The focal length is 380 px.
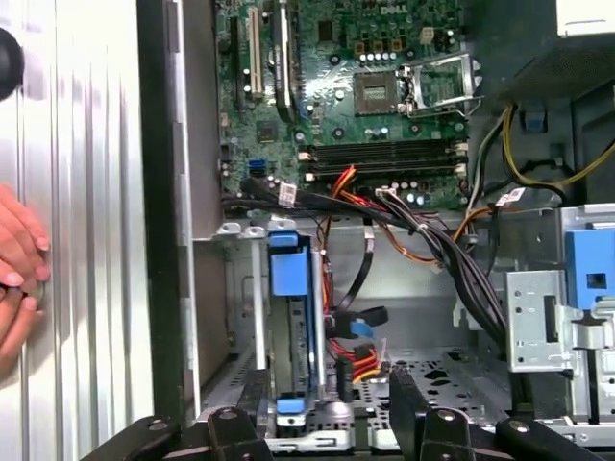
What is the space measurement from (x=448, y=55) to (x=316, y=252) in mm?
242

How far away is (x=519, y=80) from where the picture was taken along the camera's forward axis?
0.296 metres

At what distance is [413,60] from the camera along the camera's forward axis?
37.3 centimetres

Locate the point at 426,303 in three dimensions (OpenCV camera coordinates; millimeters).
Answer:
(123, 70, 389)

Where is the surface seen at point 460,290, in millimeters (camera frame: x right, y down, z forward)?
(111, 40, 272)

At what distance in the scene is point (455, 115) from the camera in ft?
1.213

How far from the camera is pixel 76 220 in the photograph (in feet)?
1.357

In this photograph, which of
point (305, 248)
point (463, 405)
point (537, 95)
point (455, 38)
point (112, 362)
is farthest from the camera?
point (112, 362)

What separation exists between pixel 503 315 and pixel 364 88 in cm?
24.2

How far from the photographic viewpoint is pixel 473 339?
1.266 feet

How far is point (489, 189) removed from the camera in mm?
376

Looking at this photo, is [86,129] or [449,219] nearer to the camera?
[449,219]

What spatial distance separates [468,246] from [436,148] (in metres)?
0.098

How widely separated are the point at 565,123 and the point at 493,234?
0.566ft

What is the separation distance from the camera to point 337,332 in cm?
20.2

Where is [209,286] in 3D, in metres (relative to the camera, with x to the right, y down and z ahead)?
(-0.086, 0.047, 0.342)

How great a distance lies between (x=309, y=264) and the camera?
25.3 centimetres

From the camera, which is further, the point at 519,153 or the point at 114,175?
the point at 114,175

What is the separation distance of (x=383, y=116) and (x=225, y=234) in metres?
0.216

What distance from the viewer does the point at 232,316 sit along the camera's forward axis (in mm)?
396

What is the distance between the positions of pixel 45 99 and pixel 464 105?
442 millimetres

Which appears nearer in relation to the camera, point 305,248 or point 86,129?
point 305,248

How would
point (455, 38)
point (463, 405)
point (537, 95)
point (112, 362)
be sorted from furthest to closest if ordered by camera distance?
point (112, 362), point (455, 38), point (537, 95), point (463, 405)
